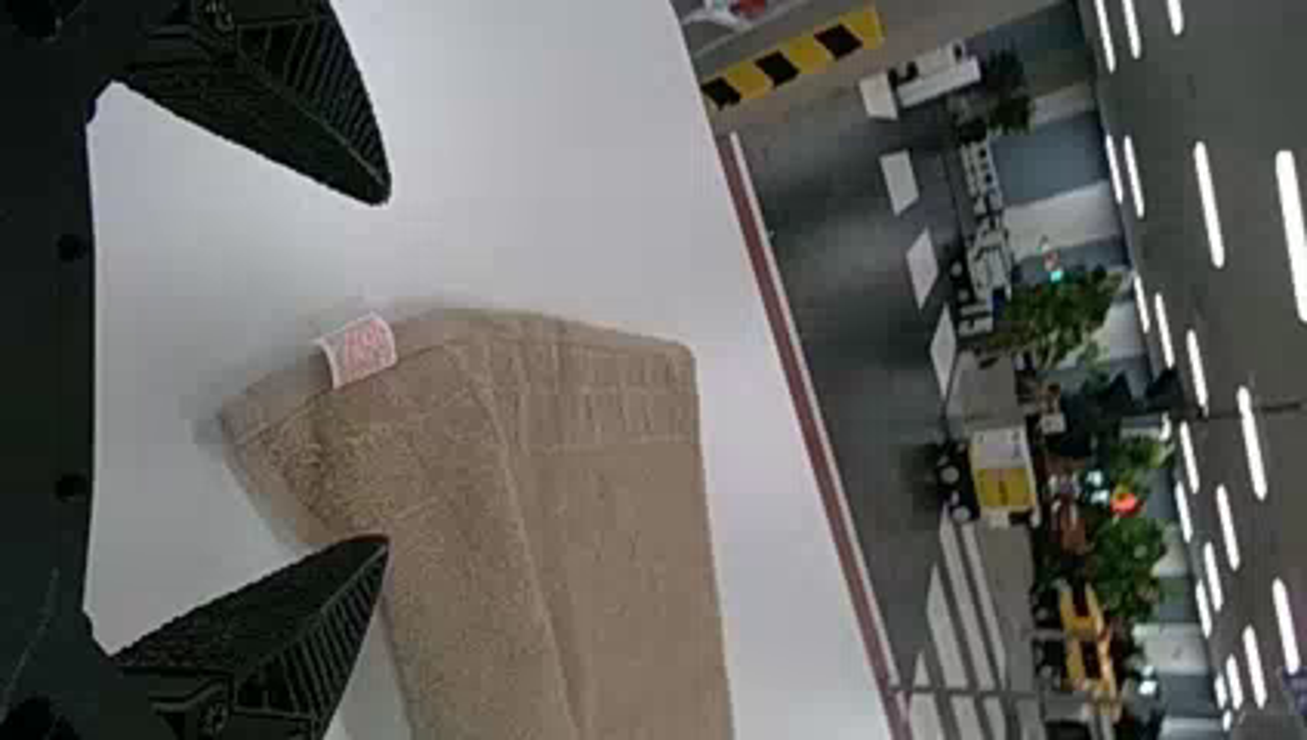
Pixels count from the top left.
The estimated depth of the small pink-and-white tag at (356, 346) from the camera is 26.9 cm.
Edge to edge, the small pink-and-white tag at (356, 346) spans 2.8 cm.
